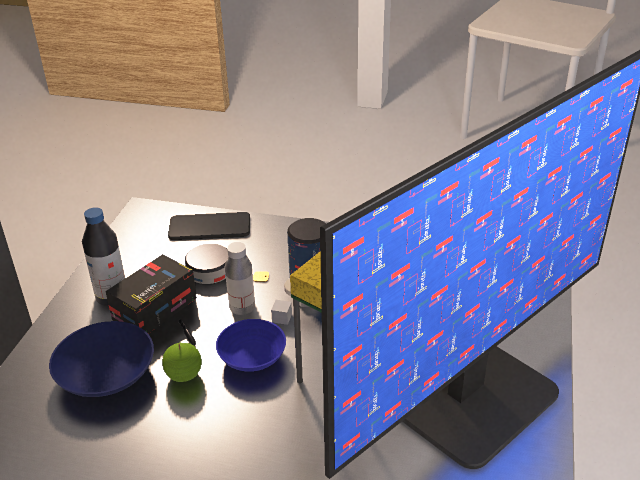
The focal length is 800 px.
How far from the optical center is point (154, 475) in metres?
1.096

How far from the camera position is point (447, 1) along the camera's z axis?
4.417m

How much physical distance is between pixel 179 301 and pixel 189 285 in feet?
0.105

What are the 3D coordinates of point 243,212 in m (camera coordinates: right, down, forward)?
(-0.153, -0.055, 1.594)

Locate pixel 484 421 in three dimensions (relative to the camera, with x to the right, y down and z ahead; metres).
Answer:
(0.237, 0.262, 1.150)

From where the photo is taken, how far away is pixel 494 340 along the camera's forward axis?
1.139 meters

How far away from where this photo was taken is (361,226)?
2.588ft

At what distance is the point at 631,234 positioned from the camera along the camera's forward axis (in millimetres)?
2641

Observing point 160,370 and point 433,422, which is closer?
point 433,422

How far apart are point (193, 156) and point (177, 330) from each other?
72.79 inches

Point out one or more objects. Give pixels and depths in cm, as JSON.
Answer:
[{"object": "bowl", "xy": [251, 344], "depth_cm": 129.5}]

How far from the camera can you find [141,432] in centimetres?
115.7

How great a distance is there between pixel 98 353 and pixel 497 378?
2.072ft

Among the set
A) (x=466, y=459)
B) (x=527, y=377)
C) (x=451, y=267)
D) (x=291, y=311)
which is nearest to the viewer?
(x=451, y=267)

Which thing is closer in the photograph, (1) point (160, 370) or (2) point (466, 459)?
(2) point (466, 459)

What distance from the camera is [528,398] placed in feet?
3.884

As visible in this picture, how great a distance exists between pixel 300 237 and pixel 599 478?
1.029 meters

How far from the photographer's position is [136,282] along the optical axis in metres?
1.331
